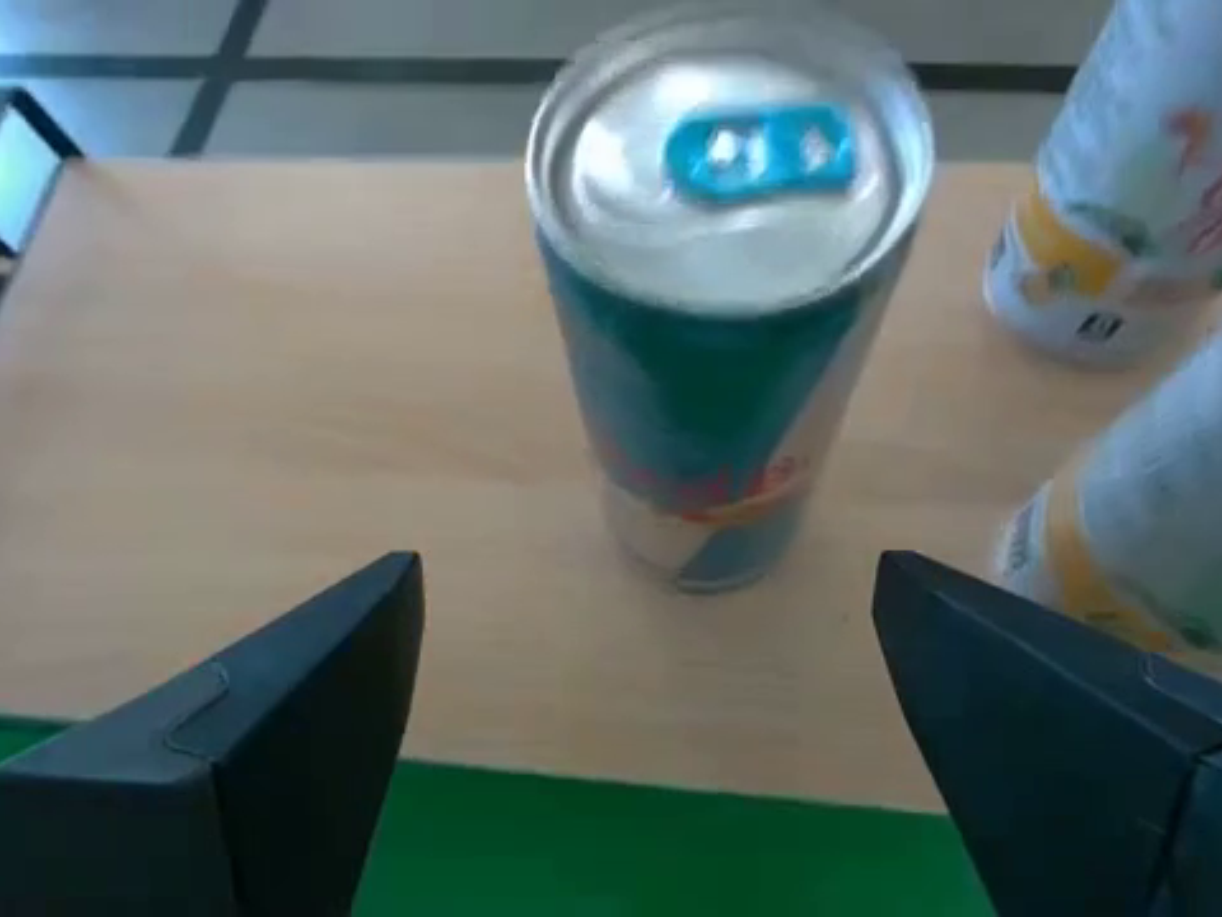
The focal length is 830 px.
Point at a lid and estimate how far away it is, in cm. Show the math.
Position in the image: (716, 149)
Opposite edges: (530, 163), (927, 163)
Size in pixels = 927 − 530 = 397 px
True size ≈ 5.1 cm
Depth = focal length × true size ÷ size in pixels = 830 × 5.1 ÷ 397 = 10.7 cm
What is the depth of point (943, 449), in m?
0.23
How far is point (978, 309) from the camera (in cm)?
24.2
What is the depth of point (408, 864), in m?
0.27
